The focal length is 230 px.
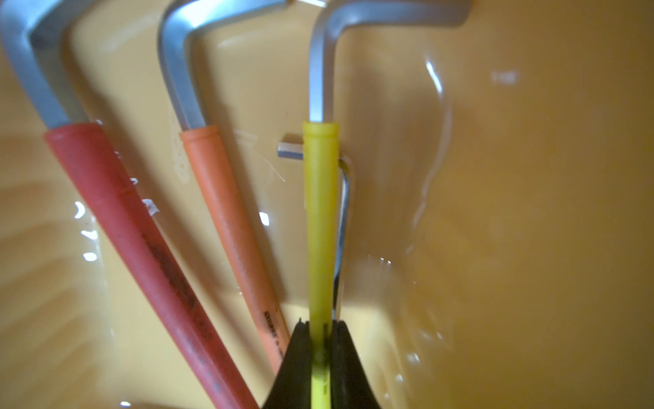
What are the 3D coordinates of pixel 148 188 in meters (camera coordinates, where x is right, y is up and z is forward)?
(-0.068, 0.005, 0.089)

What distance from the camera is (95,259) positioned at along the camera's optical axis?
3.95 inches

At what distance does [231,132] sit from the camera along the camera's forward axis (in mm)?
81

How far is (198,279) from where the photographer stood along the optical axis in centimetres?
10.4

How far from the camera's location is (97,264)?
0.332 feet

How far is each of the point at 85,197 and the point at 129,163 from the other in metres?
0.017

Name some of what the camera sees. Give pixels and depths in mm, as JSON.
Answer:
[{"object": "red key", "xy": [116, 213], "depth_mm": 76}, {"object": "yellow hex key", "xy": [320, 213], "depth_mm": 70}]

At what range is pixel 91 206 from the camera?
0.075 m

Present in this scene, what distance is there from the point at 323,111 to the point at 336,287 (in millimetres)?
67

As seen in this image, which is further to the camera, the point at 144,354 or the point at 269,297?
the point at 144,354

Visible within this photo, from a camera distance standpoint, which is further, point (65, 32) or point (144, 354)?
point (144, 354)

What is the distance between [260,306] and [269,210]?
38 millimetres

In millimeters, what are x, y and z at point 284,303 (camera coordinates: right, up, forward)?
(-18, -44, 108)

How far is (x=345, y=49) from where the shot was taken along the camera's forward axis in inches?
2.80

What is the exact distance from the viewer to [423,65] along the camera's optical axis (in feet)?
0.237

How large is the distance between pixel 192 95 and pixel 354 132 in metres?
0.053

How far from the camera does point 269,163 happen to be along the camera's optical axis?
0.085 metres
